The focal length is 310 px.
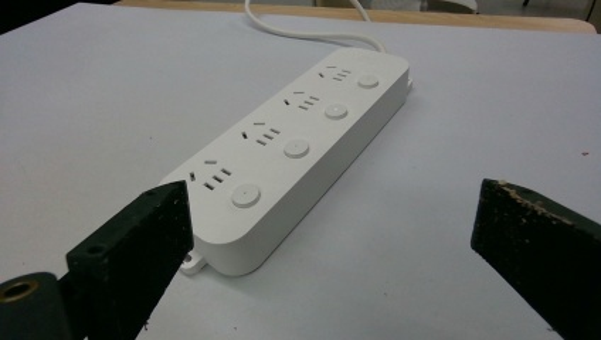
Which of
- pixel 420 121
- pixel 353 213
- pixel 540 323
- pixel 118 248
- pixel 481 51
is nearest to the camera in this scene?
pixel 118 248

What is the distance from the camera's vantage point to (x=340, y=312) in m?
0.144

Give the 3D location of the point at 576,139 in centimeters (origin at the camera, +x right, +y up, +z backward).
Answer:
(18.5, 2.0, -20.5)

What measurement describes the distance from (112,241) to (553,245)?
9.4 centimetres

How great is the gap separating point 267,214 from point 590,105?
0.833 feet

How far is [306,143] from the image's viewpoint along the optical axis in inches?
7.16

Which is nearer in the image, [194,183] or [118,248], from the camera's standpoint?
[118,248]

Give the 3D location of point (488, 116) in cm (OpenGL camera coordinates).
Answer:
(14.3, 4.0, -23.2)

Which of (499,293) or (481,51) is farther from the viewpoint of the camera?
(481,51)

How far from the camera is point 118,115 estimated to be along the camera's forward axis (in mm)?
291

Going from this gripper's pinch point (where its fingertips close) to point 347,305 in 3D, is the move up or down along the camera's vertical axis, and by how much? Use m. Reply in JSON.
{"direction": "down", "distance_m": 0.058}

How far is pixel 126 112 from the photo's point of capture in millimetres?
293

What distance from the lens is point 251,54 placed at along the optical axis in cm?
35.2

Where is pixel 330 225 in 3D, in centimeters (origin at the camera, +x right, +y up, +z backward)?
(1.8, -3.2, -17.8)

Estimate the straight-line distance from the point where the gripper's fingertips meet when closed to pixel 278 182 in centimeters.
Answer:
5.7

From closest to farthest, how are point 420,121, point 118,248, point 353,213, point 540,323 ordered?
1. point 118,248
2. point 540,323
3. point 353,213
4. point 420,121

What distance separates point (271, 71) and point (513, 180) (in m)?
0.234

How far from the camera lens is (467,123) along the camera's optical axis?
22.8 cm

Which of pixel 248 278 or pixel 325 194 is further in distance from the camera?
pixel 325 194

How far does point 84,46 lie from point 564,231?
0.540 meters

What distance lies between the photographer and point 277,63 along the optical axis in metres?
0.330

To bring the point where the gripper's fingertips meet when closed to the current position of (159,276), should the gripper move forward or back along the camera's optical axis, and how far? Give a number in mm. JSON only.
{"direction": "back", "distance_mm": 37}

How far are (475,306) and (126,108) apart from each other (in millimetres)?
320

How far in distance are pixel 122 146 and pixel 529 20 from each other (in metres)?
0.485

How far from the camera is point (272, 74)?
313 mm

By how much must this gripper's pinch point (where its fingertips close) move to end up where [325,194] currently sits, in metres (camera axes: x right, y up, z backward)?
(0.007, -0.009, -0.082)

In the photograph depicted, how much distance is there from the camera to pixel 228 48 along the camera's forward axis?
369mm
